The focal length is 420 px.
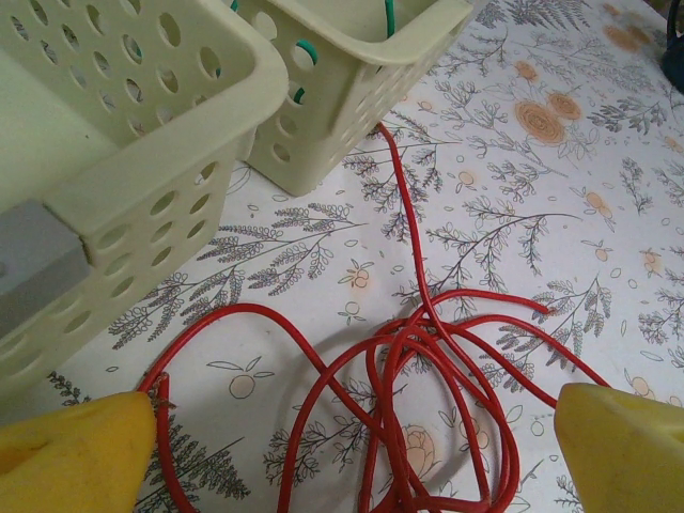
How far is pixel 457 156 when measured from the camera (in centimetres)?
23.5

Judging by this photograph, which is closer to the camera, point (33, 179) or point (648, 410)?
point (648, 410)

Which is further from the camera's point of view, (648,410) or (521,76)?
(521,76)

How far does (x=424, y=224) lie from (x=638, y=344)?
0.13 meters

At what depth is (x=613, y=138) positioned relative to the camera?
0.994 feet

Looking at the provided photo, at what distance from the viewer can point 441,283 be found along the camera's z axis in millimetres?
188

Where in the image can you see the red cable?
(428,353)

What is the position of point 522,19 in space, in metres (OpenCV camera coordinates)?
(0.150, -0.202, 0.351)

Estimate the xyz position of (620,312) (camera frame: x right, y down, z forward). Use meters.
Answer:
(0.144, 0.029, 0.216)

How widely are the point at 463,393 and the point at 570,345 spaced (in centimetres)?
6.7

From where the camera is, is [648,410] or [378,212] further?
[378,212]

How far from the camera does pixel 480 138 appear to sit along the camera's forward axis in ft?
0.82

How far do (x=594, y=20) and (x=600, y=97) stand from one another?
13.4cm

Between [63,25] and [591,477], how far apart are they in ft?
0.64

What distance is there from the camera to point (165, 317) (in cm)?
14.3

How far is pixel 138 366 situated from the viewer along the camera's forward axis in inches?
5.25

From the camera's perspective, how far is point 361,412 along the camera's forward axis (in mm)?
143

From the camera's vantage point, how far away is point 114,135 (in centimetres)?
16.2
